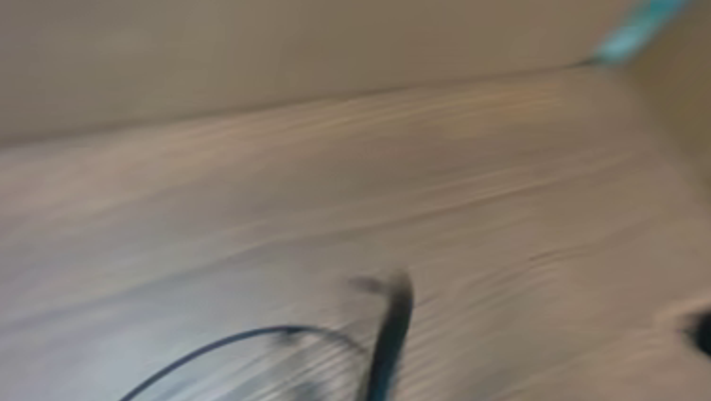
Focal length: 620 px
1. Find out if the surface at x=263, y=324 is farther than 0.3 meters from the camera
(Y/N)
Y
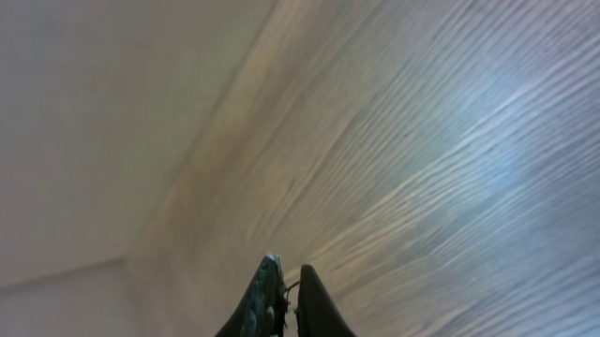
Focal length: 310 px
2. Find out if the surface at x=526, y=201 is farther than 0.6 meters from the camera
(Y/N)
N
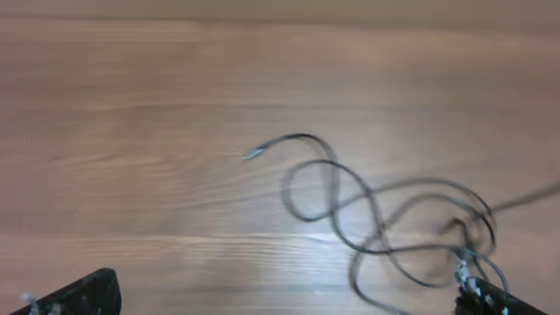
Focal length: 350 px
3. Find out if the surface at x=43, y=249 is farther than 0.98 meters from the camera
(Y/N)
N
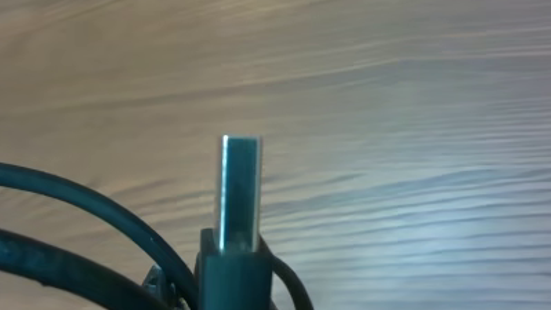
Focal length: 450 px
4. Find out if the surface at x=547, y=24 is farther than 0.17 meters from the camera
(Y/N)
Y
